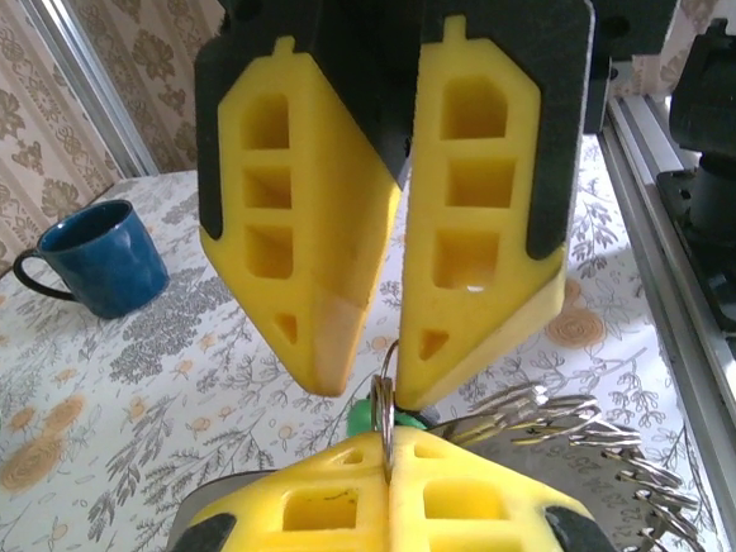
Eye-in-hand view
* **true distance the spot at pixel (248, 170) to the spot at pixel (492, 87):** 46mm
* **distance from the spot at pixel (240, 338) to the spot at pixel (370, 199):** 325mm
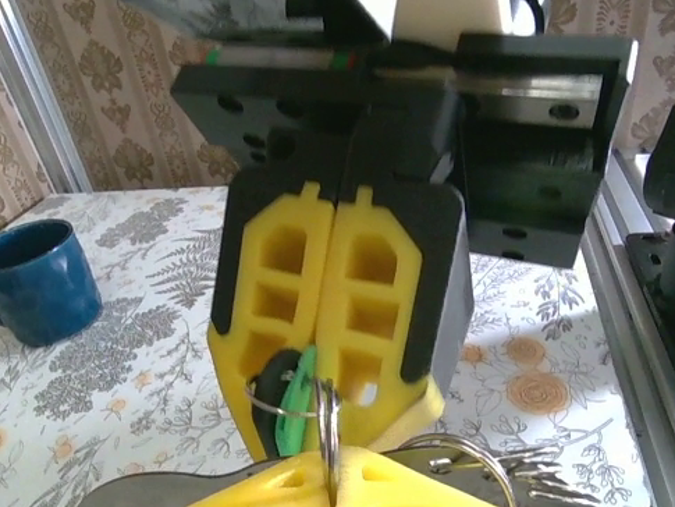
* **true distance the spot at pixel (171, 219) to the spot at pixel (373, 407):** 602mm
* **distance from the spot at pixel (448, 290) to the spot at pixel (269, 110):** 59mm
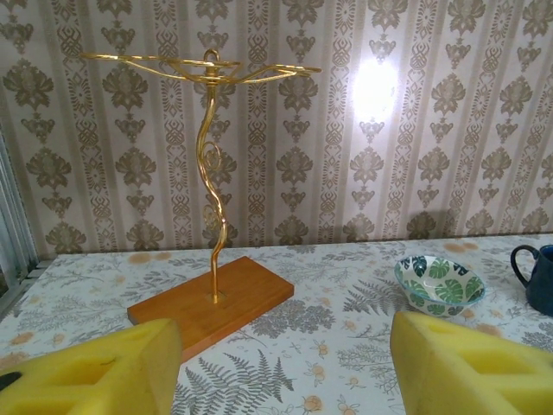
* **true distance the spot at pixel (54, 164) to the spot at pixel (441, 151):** 712mm
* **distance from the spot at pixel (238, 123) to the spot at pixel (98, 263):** 351mm
